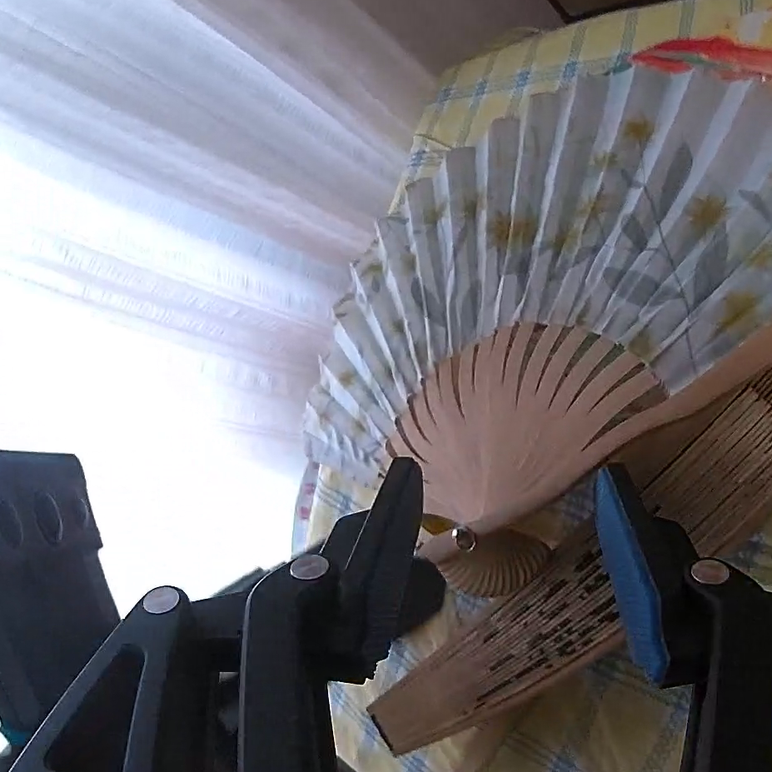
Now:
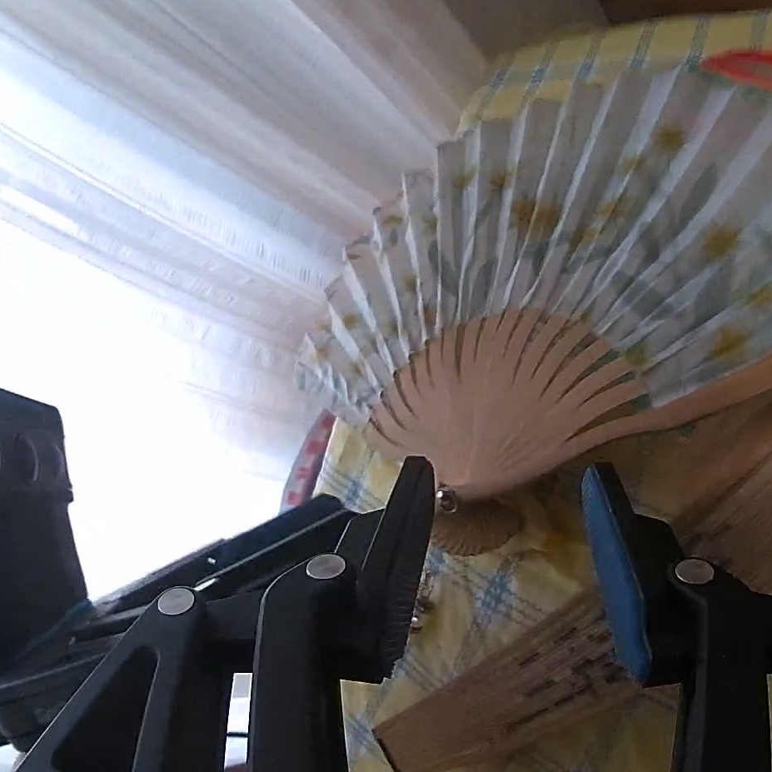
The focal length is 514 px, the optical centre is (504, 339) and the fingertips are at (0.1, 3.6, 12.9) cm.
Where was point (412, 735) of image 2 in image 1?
[398, 709]
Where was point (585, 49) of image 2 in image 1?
[522, 57]
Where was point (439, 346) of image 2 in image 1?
[435, 381]
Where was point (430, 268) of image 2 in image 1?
[415, 306]
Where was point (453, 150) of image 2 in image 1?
[422, 186]
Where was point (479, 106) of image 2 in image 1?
[429, 124]
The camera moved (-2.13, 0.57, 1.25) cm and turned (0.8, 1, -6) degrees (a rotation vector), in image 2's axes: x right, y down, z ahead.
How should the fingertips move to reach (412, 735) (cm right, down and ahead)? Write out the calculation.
In image 1: (398, 709)
Lens distortion: too large to triangulate
Depth ≈ 12.8 cm
Right of the camera ≈ -3.0 cm
Down from the camera ≈ 12.8 cm
Offset = (right, down, depth) - fingertips = (-3.0, 12.8, 12.8) - (0.1, 3.6, 12.9) = (-3.1, 9.2, -0.1) cm
If I closed now, would that point be between the fingertips? no
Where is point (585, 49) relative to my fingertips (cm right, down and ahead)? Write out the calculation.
In image 1: (522, 57)
Lens distortion: too large to triangulate
Depth ≈ 24.1 cm
Right of the camera ≈ 4.3 cm
Down from the camera ≈ -15.5 cm
Offset = (right, down, depth) - fingertips = (4.3, -15.5, 24.1) - (0.1, 3.6, 12.9) = (4.2, -19.1, 11.2) cm
If I closed now, would that point be between the fingertips? no
